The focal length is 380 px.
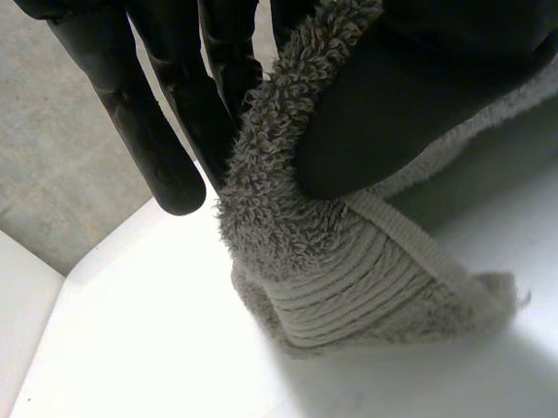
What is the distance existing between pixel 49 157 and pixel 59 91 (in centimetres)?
10.5

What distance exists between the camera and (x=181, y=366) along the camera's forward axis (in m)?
0.253

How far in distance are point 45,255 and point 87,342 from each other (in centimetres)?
32.9

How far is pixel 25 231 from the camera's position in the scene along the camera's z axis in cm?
62.7

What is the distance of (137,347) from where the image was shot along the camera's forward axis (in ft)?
1.029

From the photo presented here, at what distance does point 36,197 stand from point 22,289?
15.5cm

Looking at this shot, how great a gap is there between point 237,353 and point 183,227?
26.4 centimetres

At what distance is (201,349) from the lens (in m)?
0.252

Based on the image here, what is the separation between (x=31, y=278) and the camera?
577 mm

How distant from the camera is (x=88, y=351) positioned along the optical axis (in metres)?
0.371

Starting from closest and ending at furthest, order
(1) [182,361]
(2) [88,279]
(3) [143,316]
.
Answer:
(1) [182,361], (3) [143,316], (2) [88,279]

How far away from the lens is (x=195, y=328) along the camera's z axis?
0.277 m

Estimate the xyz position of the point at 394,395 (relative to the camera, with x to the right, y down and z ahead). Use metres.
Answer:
(0.046, 0.074, 0.149)

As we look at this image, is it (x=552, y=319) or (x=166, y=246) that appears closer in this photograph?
(x=552, y=319)

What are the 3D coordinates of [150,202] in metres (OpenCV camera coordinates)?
(-0.220, -0.012, 0.658)

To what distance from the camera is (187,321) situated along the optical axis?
29.2cm

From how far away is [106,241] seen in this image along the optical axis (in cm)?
64.5

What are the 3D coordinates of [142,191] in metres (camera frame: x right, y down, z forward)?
(-0.237, -0.030, 0.663)

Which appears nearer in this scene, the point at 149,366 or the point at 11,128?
the point at 149,366

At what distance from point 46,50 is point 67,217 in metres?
0.261

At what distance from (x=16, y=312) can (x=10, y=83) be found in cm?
32.9

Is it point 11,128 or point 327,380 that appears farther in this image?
point 11,128

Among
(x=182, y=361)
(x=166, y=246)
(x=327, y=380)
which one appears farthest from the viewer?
(x=166, y=246)
